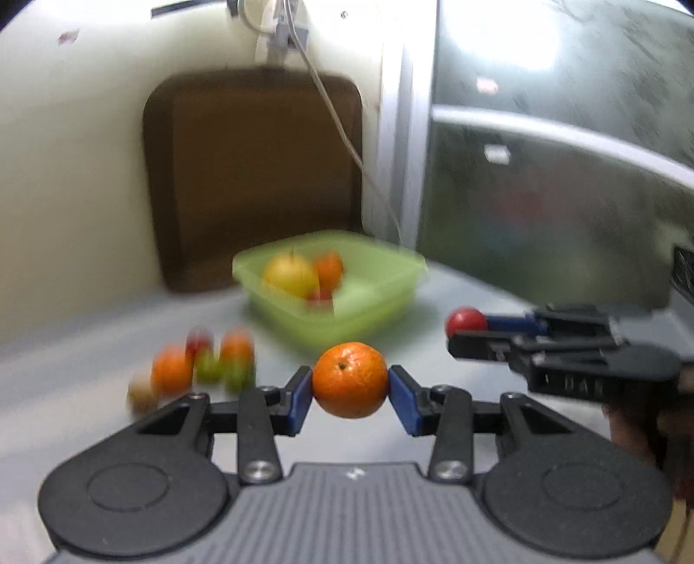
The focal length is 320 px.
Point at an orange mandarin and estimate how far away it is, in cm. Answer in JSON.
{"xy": [349, 380], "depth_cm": 12.4}
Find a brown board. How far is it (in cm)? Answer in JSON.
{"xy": [256, 173], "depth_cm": 43.4}
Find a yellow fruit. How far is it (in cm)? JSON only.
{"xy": [289, 274], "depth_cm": 32.8}
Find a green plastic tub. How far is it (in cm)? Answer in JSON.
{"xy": [390, 300], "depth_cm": 31.5}
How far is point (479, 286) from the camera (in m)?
0.426
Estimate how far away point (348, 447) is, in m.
0.203
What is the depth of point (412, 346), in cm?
30.6
